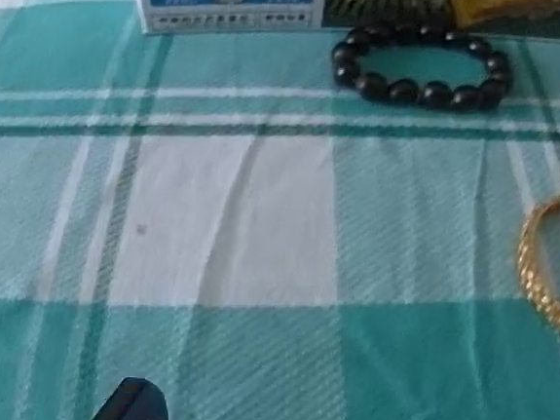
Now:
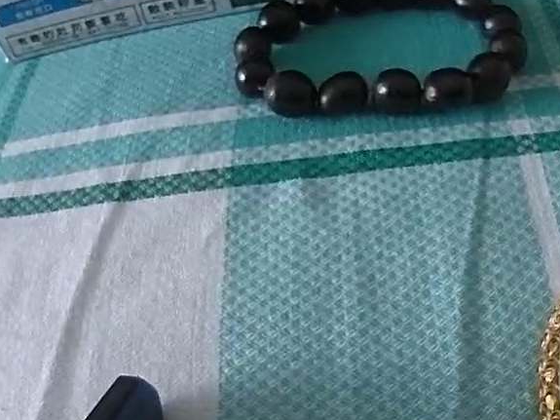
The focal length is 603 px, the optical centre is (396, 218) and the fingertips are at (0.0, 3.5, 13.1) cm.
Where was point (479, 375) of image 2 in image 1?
[484, 248]
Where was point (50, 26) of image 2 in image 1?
[189, 14]
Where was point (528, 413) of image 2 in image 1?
[511, 270]
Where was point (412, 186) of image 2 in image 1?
[445, 149]
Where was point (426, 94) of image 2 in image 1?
[454, 98]
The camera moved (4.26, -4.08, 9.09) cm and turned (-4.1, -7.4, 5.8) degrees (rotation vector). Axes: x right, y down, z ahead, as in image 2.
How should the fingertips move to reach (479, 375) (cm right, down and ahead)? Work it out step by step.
Same point in image 1: (484, 248)
Lens distortion: small
With the camera's turn undone = (484, 248) rotated by (4.1, 7.4, -5.8) degrees = (566, 192)
Disparity in y = 192 - 375 = -183 px
Pixels from centre = 192 - 218 = -26 px
Depth = (focal length * move down - pixels from centre * move ahead) / disparity = (603 * (-4.08) - (-26) * 9.09) / (-183) = (-2460.24 - (-236.34)) / (-183) = -2223.9 / (-183) = 12.2 cm
Right of the camera = (x - centre x) * depth / focal length = (479 - 396) * 12.2 / 603 = 1.7 cm
Down from the camera = (y - centre y) * depth / focal length = (375 - 218) * 12.2 / 603 = 3.2 cm
From the fingertips = (right, down, depth) - fingertips = (1.7, 3.2, 12.2) - (0.0, 3.5, 13.1) = (1.7, -0.3, -0.9) cm
Between the fingers? yes
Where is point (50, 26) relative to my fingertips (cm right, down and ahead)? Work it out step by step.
Same point in image 1: (189, 14)
Lens distortion: too large to triangulate
Depth ≈ 16.8 cm
Right of the camera ≈ -11.4 cm
Down from the camera ≈ -6.3 cm
From the fingertips = (right, down, depth) - fingertips = (-11.4, -6.3, 16.8) - (0.0, 3.5, 13.1) = (-11.4, -9.8, 3.7) cm
Between the fingers? no
